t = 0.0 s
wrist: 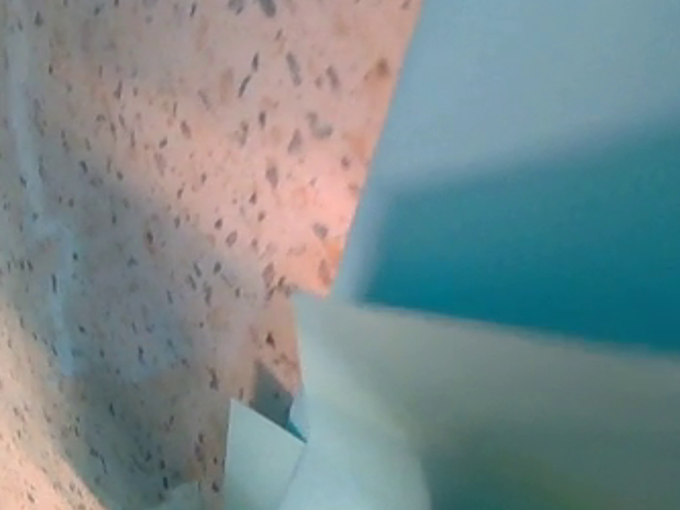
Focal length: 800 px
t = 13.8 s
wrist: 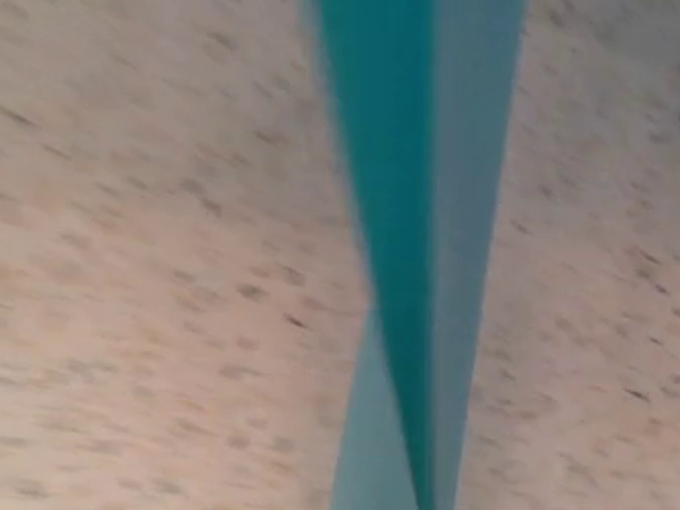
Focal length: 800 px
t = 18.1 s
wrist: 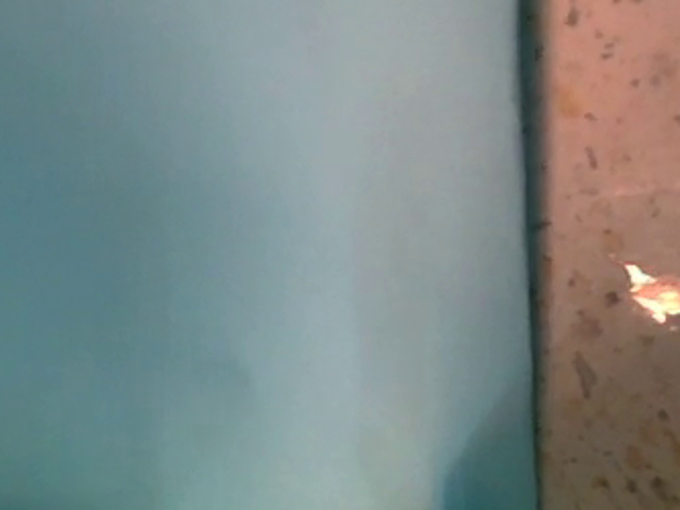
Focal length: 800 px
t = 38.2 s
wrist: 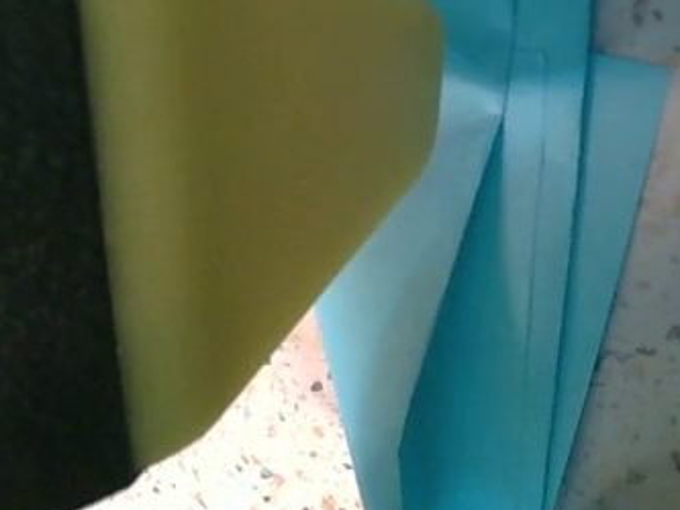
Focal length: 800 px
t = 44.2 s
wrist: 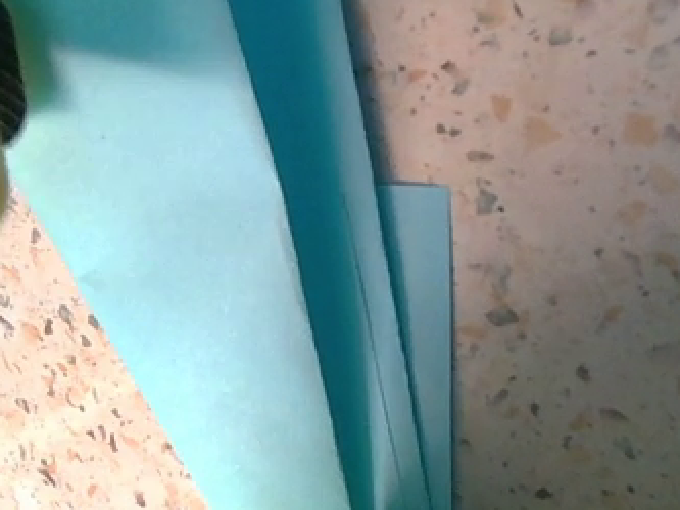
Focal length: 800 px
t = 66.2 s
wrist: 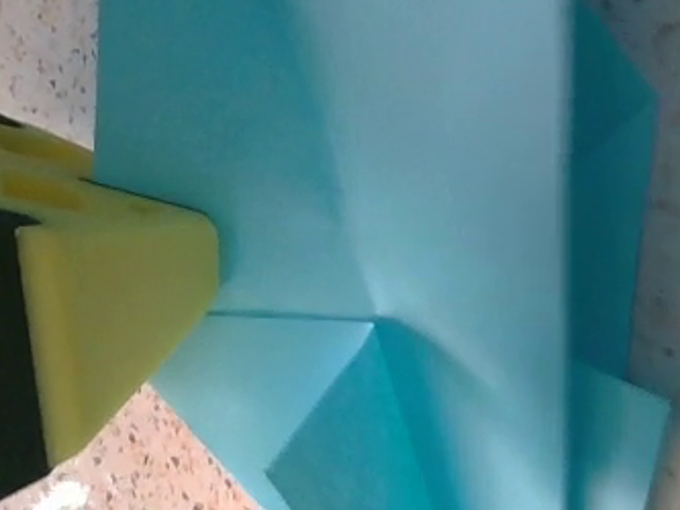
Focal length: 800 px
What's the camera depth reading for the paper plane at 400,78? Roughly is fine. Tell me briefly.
Approximately 5 inches.
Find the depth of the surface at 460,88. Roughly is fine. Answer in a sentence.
The camera is 4 inches from the surface at 460,88.
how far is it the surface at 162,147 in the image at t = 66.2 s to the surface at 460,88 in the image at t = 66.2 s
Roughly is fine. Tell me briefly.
roughly 2 inches
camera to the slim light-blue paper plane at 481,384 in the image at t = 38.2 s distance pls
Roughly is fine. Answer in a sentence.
It's 4 inches away.
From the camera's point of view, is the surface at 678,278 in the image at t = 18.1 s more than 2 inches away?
yep
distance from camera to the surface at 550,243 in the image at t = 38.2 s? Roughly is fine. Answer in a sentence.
The surface at 550,243 in the image at t = 38.2 s sits about 3 inches away.
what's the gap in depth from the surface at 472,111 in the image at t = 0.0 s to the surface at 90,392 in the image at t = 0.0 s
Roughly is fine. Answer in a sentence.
Depth difference is 4 inches.
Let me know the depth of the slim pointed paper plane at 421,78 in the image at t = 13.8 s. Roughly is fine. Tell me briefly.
Maybe 7 inches.
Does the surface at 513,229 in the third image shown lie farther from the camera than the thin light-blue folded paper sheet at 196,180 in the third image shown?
nope
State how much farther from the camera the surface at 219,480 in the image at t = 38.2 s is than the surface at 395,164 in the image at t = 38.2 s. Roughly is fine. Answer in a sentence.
The gap is 3 inches.
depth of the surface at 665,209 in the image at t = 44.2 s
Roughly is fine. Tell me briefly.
Somewhere near 3 inches.
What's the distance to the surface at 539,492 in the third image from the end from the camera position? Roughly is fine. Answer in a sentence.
I'd say 4 inches.
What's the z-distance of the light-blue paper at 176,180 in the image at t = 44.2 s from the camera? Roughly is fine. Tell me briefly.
4 inches, roughly.
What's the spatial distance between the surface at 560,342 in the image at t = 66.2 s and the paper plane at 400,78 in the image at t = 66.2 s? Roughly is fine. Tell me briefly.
approx 2 inches
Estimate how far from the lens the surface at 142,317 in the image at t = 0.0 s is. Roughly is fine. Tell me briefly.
Depth: 6 inches.
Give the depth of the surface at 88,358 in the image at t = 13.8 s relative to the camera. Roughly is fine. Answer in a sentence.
It's 7 inches away.
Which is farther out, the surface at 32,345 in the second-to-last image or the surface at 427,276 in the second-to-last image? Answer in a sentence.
It would be the surface at 32,345 in the second-to-last image.
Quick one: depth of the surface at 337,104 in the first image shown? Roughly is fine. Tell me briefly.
Looks like 4 inches.
